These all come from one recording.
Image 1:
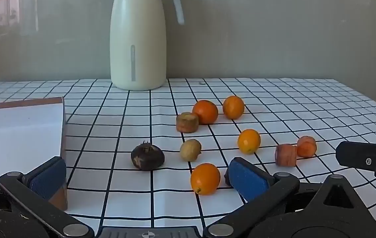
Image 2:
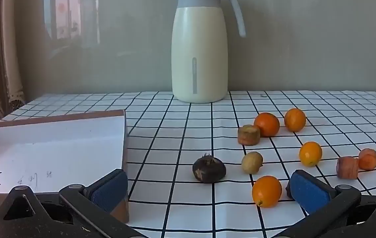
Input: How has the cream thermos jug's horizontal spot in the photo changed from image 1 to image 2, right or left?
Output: Right.
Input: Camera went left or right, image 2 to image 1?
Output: Right.
